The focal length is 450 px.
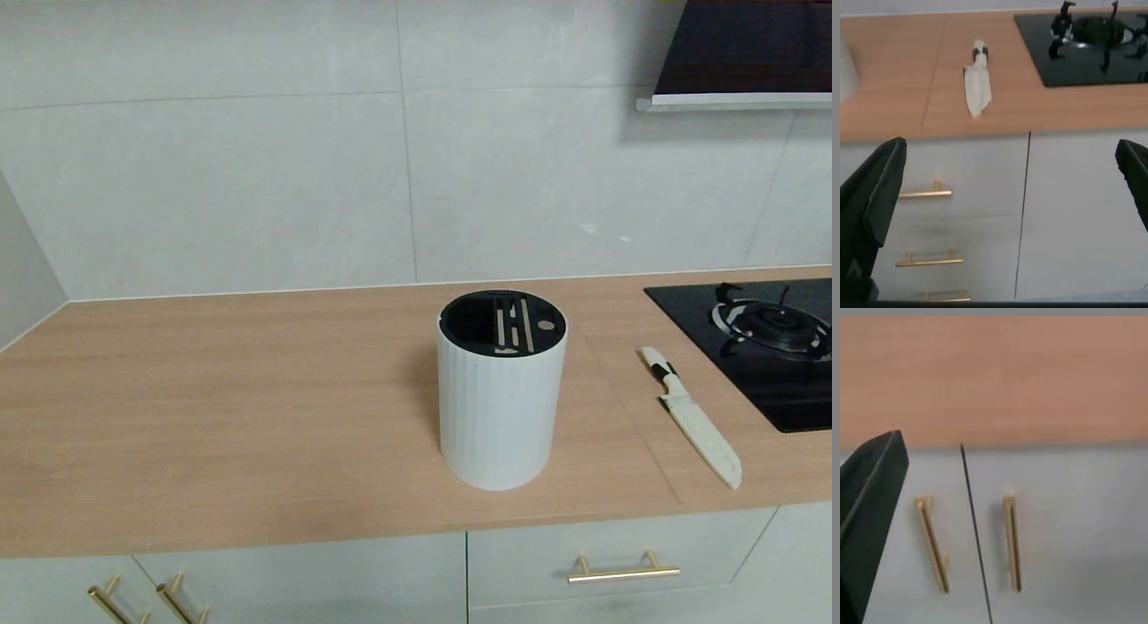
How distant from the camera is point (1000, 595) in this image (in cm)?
56.0

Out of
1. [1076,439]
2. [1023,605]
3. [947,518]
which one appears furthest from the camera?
[1023,605]

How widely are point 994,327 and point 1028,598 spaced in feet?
1.08

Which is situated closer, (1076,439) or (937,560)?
(1076,439)

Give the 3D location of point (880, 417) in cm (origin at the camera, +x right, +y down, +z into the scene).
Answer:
(-9.1, -4.3, 37.8)

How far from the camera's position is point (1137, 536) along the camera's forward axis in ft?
1.52

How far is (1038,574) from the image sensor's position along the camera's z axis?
52.3cm

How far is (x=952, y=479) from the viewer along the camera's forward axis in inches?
15.94

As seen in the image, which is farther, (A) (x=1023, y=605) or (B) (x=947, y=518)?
(A) (x=1023, y=605)

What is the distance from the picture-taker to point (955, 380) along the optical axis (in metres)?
0.42

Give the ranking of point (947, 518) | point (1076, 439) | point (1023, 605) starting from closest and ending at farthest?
point (1076, 439), point (947, 518), point (1023, 605)

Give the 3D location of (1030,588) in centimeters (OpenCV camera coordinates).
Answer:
(4.5, 14.5, 54.8)

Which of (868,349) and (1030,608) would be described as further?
(1030,608)

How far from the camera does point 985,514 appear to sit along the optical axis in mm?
441

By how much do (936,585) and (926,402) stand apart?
0.811ft

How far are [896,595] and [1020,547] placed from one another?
179 mm

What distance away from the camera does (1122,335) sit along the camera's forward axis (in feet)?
1.54

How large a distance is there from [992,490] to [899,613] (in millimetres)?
272

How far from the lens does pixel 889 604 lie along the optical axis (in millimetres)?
575

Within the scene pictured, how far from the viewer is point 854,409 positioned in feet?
1.29

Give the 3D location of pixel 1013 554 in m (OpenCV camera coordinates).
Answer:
(0.021, 0.086, 0.459)

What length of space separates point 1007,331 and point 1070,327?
0.227 ft

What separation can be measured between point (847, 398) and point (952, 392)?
91mm
